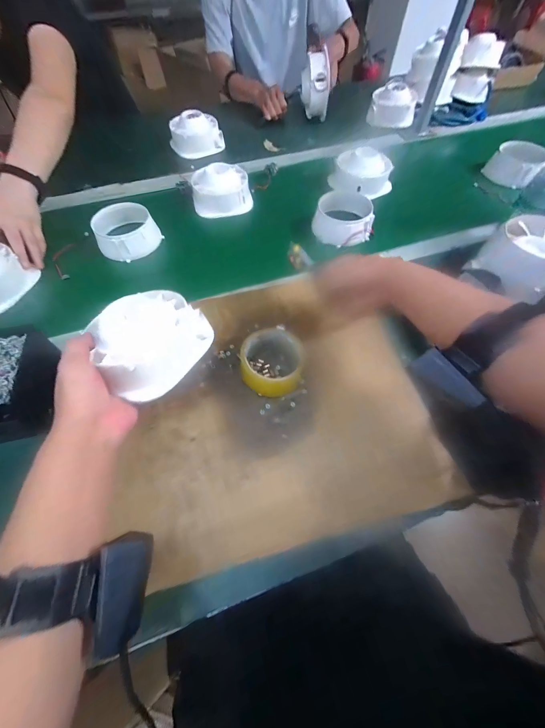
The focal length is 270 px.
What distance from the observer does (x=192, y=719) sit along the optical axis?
36.1cm

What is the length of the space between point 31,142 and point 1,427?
60.8 cm

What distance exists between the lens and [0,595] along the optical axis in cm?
17.7

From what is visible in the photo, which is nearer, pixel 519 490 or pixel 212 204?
pixel 519 490

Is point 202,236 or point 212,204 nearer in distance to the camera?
point 212,204

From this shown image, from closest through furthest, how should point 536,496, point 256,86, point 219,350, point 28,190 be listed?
point 536,496
point 219,350
point 28,190
point 256,86

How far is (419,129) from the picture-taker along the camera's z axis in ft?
2.609

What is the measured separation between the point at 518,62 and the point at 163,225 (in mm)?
1333

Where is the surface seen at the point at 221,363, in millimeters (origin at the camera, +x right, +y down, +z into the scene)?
(-80, 0, 424)

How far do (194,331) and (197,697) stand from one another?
0.483 metres

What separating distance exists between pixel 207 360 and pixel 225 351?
1.24 inches

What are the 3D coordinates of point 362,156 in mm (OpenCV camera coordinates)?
(213, -489, 646)

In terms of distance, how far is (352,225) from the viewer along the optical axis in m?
0.552

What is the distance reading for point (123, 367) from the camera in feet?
0.900

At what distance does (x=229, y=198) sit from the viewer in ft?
2.057

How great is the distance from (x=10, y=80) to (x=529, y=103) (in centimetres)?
174.2

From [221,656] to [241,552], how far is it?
0.197 metres

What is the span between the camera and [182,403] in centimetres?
39.6

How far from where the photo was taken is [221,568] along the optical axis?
0.977 feet

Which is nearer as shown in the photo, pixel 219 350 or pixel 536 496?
pixel 536 496

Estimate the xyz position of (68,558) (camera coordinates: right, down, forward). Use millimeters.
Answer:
(-151, 143, 202)

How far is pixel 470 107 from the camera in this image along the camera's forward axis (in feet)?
2.816

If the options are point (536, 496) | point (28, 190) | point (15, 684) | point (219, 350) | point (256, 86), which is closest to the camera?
point (15, 684)
